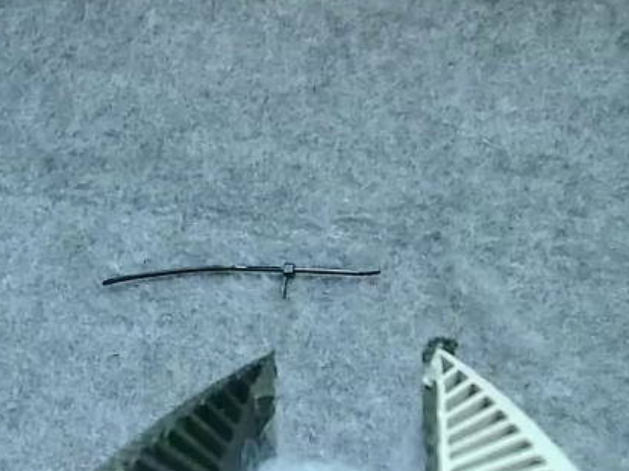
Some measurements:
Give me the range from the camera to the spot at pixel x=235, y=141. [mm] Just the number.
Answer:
276
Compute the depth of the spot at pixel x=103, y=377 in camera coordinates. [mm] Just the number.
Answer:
265
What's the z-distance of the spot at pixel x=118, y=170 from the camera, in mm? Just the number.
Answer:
282
